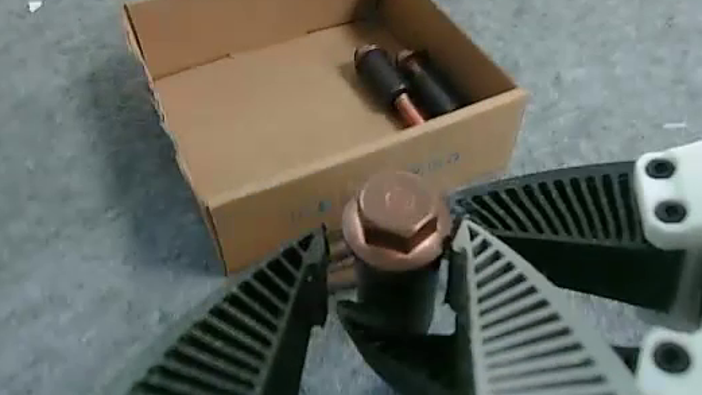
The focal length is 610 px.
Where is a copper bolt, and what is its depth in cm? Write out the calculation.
Pixel: (398, 219)
Opposite edges: (360, 192), (436, 259)
Size in pixels = √((436 - 360)² + (259 - 192)²) = 101 px
True size ≈ 1.9 cm
Distance = focal length · true size / size in pixels = 610 · 1.9 / 101 = 11.5 cm
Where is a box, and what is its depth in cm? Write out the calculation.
Pixel: (278, 132)
Opposite edges: (174, 145), (459, 29)
Size in pixels = √((459 - 174)² + (145 - 29)²) = 308 px
True size ≈ 15.9 cm
Distance = focal length · true size / size in pixels = 610 · 15.9 / 308 = 31.5 cm
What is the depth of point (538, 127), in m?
0.316
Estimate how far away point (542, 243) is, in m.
0.130
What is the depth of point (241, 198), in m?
0.231
